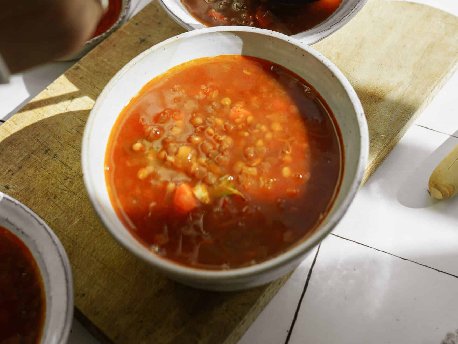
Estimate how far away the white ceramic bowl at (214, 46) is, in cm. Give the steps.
Endpoints: (80, 152), (369, 152)
Real size ≈ 18.7 cm
Size in the image = 369 − 80 = 289 px
Focal length ≈ 880 px
Depth = focal length × real size ÷ size in the image = 880 × 18.7 ÷ 289 = 56.9 cm
